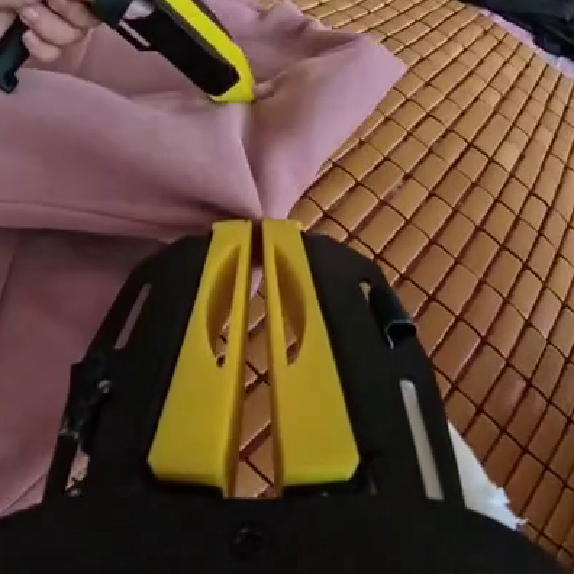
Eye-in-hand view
Prompt: The point at [495, 434] vs the point at [558, 225], which is nearer the lens?
Response: The point at [495, 434]

Prompt: Which one is closer up, the point at [534, 406] or the point at [318, 310]?
Response: The point at [318, 310]

Prompt: what is distance of the point at [335, 180] to the camera
Roughly is fine.
Response: 31 cm

Prompt: From the camera's viewpoint, is the point at [402, 516] closer in than the point at [526, 435]? Answer yes or no.
Response: Yes

Prompt: Let me check the distance from the point at [335, 180] to the point at [402, 516]. Roughly is fine.
Response: 28 cm

